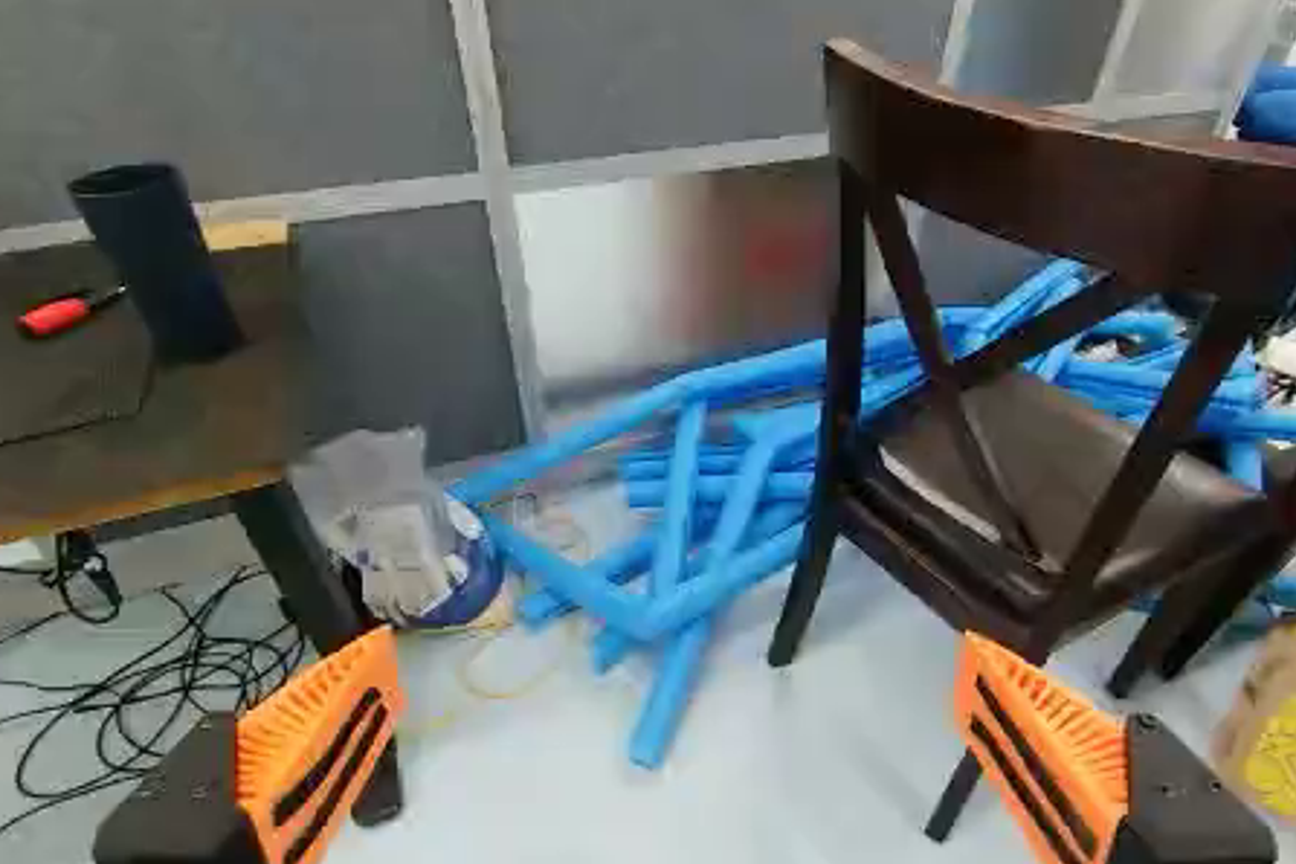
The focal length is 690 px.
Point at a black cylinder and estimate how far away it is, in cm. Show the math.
Pixel: (134, 204)
Opposite edges: (123, 280), (203, 240)
Span in pixels = sqrt((203 - 123)^2 + (280 - 240)^2) = 89 px
Physical span ≈ 8.0 cm
Distance from the camera = focal length * physical span / span in pixels = 690 * 8.0 / 89 = 62.0 cm
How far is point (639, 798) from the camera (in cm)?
103.1
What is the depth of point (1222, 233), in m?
0.40
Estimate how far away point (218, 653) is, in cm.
121.5
